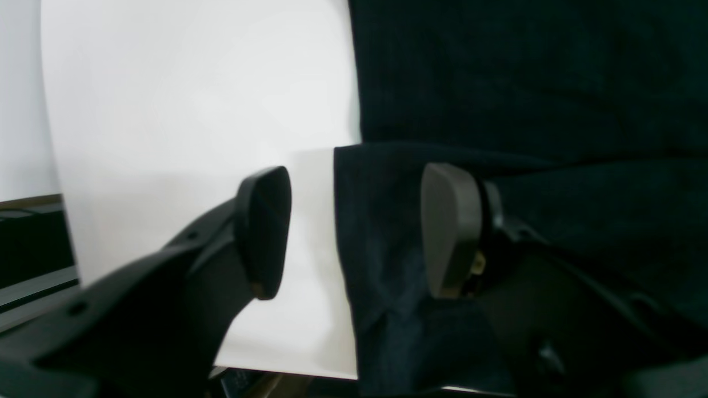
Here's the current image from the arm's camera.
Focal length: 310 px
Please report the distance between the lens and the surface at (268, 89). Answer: It's about 0.213 metres away.
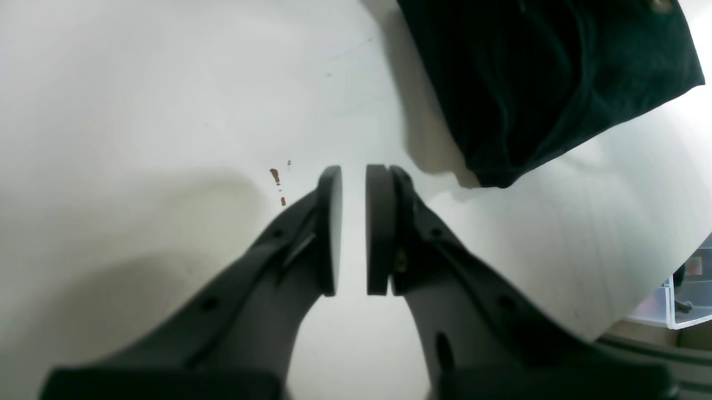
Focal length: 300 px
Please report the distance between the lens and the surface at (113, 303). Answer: It's about 0.158 metres away.
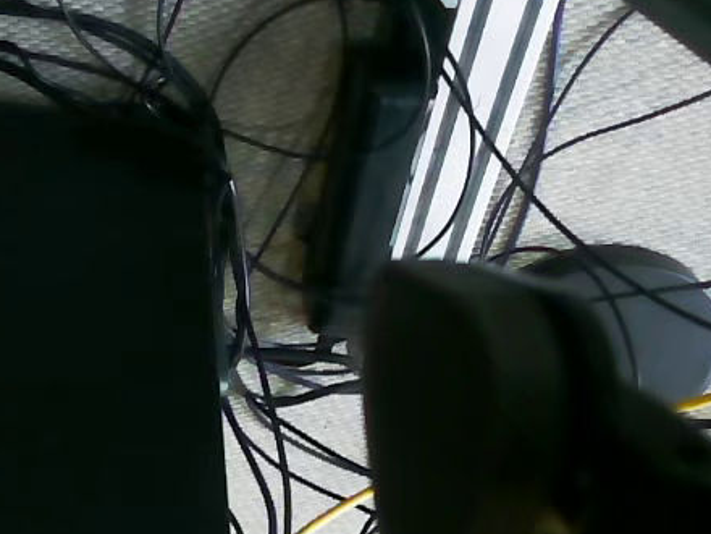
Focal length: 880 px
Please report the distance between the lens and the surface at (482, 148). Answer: It's about 0.667 metres away.
